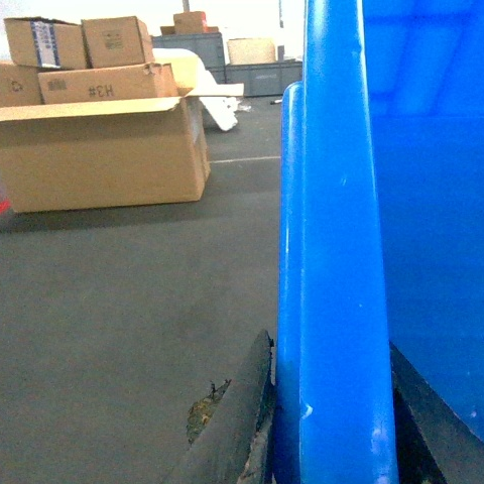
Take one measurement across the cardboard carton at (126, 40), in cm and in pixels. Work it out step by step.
Real size ≈ 14.2 cm
Edges: (87, 44), (150, 38)
Size in the image = √((150 - 87)² + (44 - 38)²) = 63 px
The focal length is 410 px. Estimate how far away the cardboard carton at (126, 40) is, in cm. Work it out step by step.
Depth = focal length × real size / size in the image = 410 × 14.2 / 63 = 92.4 cm
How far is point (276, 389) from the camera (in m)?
0.087
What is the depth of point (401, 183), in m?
0.260
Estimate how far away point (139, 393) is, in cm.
47.7
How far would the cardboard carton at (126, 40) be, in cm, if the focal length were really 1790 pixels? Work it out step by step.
Depth = focal length × real size / size in the image = 1790 × 14.2 / 63 = 403.5 cm
